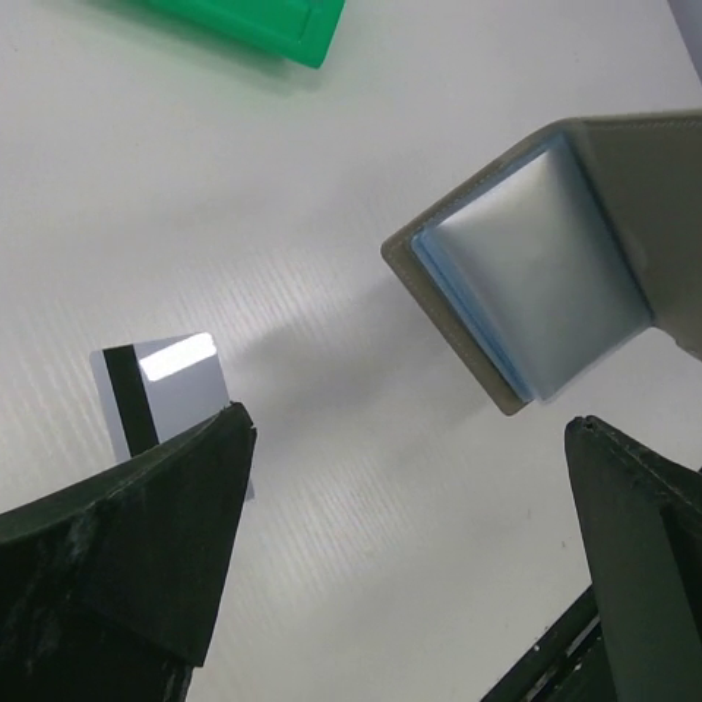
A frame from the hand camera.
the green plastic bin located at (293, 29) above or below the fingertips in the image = Above.
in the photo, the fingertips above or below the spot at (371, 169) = Below.
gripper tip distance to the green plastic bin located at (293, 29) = 24.8 cm.
